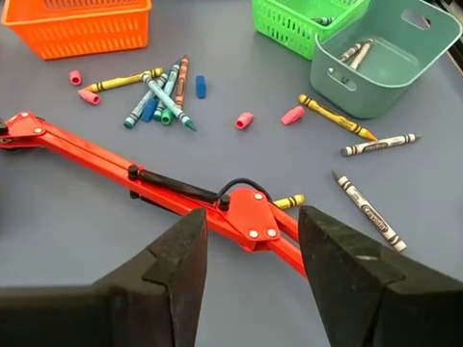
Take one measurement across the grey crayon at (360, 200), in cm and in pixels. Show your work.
True size ≈ 8.7 cm
Edge pixels: (335, 171), (402, 249)
Size in the image = √((402 - 335)² + (249 - 171)²) = 103 px
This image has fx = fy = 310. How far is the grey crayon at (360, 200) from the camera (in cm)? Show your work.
Depth = focal length × true size / size in the image = 310 × 8.7 / 103 = 26.2 cm
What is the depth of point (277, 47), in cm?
39.2
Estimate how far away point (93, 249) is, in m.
0.257
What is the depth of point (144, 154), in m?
0.305
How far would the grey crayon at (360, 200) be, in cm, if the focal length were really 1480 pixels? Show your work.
Depth = focal length × true size / size in the image = 1480 × 8.7 / 103 = 125.0 cm
